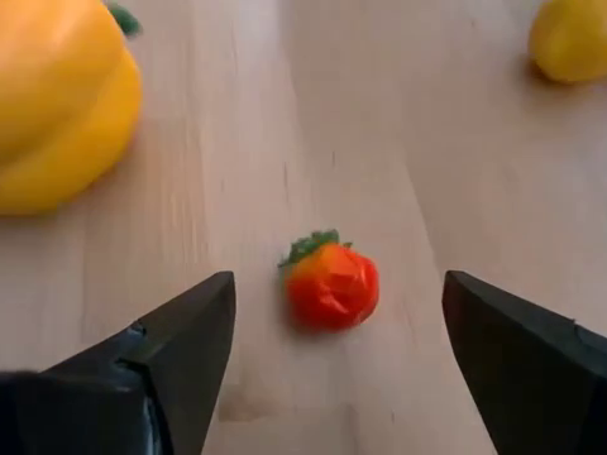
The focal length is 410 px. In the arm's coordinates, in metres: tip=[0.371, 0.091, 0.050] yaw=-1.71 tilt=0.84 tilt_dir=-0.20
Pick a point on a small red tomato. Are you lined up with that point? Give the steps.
Small red tomato: at (331, 285)
Where the gripper would land if it went straight down: (324, 324)
Error right in the picture ≈ 0.001 m
Error up in the picture ≈ 0.011 m
Picture right, in the arm's axes = (cos(yaw), sin(yaw)) = (cos(-1.71), sin(-1.71)) = (-0.139, -0.990)
Picture up, in the arm's axes = (-sin(yaw), cos(yaw)) = (0.990, -0.139)
Move = error right * picture right + error up * picture up = 0.001 * (-0.139, -0.990) + 0.011 * (0.990, -0.139) = (0.011, -0.003) m
Target = tip + move = (0.371, 0.091) + (0.011, -0.003) = (0.382, 0.088) m
Length of the move = sqrt(0.011^2 + (-0.003)^2) = 0.011 m
Lined up (within 0.02 m)? 0.011 < 0.02, so yes
